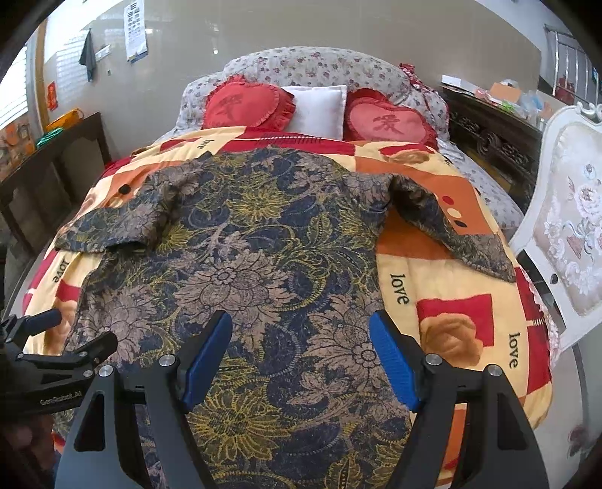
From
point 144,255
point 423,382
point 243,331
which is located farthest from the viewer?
point 144,255

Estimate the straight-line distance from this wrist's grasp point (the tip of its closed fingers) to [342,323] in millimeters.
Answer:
130

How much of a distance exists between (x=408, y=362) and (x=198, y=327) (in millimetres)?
230

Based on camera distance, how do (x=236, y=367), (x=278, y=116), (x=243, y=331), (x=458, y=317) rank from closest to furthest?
(x=236, y=367)
(x=243, y=331)
(x=458, y=317)
(x=278, y=116)

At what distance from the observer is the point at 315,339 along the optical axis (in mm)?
231

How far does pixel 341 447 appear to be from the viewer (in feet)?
0.489

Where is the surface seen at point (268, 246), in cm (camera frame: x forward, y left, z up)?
(31.8, 4.5, 0.9)

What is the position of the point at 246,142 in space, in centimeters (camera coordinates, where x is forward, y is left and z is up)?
(52.0, 13.8, 27.4)

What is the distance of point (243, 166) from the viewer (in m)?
0.408

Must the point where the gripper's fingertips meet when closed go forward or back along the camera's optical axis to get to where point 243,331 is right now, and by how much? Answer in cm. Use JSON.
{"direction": "forward", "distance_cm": 10.6}

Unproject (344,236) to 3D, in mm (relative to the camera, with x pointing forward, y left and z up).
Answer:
(327, -61, 23)

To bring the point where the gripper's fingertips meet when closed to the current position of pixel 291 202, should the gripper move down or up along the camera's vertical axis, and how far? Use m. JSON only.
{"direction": "up", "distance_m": 0.118}

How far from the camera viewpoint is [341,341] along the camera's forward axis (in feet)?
0.752

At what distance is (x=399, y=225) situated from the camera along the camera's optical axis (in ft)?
1.211

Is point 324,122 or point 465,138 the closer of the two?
point 324,122

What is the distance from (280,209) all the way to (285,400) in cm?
27.4

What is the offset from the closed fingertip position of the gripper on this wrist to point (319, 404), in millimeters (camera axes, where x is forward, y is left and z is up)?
(51, -15, -103)

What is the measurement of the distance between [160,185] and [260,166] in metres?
0.213

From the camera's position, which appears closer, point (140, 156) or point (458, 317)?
point (458, 317)

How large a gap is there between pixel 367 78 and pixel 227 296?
106.8 centimetres

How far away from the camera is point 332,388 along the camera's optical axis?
192 millimetres

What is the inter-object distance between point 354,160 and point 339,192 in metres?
0.126

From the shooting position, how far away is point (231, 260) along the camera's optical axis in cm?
30.4

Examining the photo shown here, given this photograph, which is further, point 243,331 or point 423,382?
point 243,331

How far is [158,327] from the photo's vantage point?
23.1 cm

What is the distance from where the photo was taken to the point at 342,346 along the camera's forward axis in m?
0.225

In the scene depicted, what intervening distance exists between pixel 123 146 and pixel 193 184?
5.318 feet
